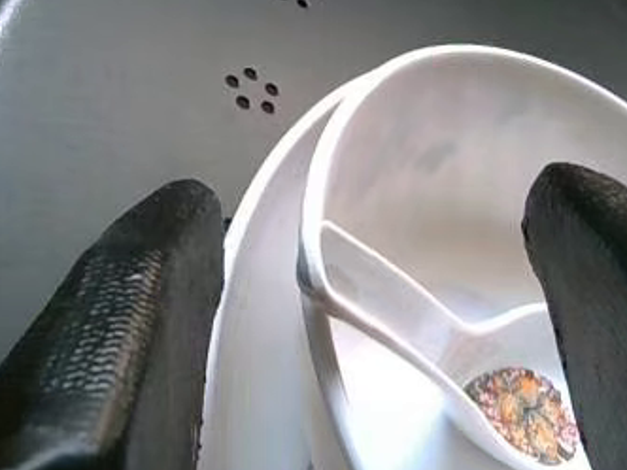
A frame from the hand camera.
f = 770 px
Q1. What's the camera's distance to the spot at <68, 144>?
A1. The range from the camera to the spot at <68, 144> is 16.7 centimeters.

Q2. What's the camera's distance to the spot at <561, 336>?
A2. The range from the camera to the spot at <561, 336> is 9.6 centimeters.

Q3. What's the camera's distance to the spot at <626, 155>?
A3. The range from the camera to the spot at <626, 155> is 17.6 centimeters.

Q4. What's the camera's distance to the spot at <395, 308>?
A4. The range from the camera to the spot at <395, 308> is 15.7 centimeters.

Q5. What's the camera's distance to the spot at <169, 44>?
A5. The range from the camera to the spot at <169, 44> is 19.8 centimeters.

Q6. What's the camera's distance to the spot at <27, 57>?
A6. The range from the camera to the spot at <27, 57> is 17.5 centimeters.

